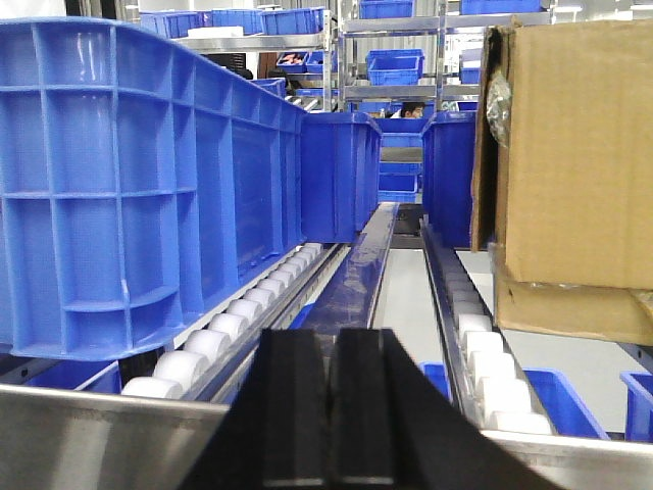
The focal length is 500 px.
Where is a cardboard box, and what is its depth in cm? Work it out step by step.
Location: (570, 162)
Edges: (562, 23), (562, 334)
Size in pixels = 334 - 23 = 311 px
Real size: about 19.1 cm
Depth = focal length * real size / size in pixels = 500 * 19.1 / 311 = 30.7 cm
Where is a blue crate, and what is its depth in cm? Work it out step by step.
Location: (132, 174)
Edges: (152, 34), (152, 348)
Size in pixels = 348 - 34 = 314 px
Real size: about 16.3 cm
Depth = focal length * real size / size in pixels = 500 * 16.3 / 314 = 26.0 cm
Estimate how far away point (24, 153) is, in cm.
25.3
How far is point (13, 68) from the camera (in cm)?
24.5
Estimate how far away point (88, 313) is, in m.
0.259
